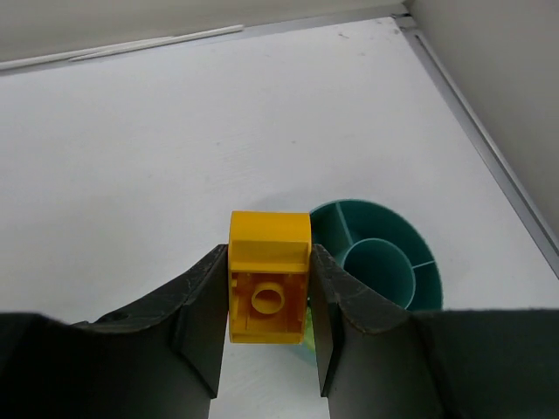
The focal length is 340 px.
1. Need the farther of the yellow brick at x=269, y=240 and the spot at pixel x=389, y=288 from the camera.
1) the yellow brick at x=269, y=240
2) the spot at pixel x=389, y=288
2
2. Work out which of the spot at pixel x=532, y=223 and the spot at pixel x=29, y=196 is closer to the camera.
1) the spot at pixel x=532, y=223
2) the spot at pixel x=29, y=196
2
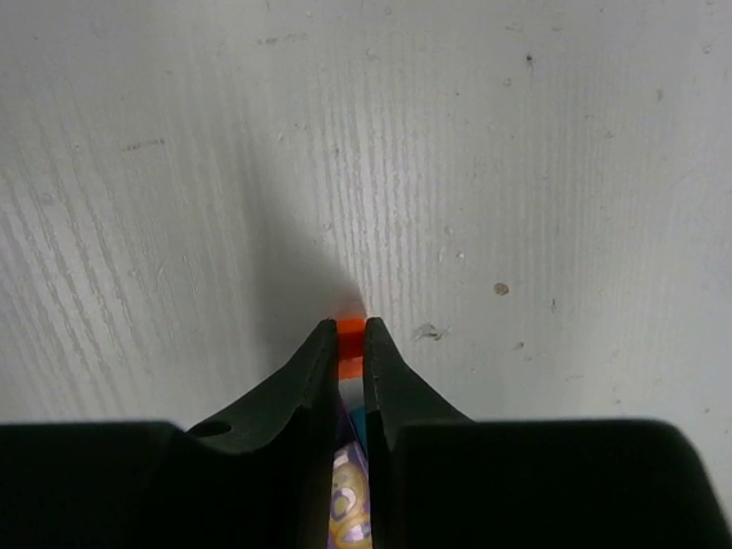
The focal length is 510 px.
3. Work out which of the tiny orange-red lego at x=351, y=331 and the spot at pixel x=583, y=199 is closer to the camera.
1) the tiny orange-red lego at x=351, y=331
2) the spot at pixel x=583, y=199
1
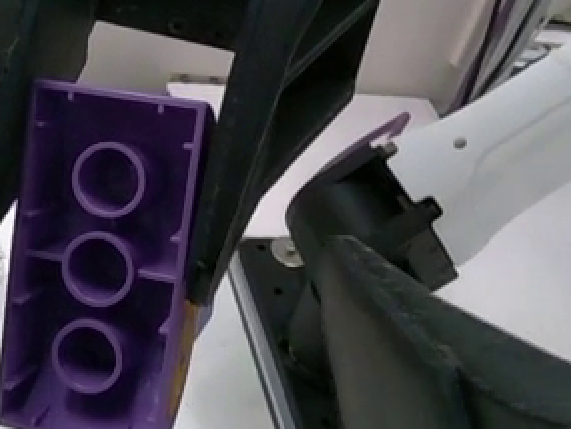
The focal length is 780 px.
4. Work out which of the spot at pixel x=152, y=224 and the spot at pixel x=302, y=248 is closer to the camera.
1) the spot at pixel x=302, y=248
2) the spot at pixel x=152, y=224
2
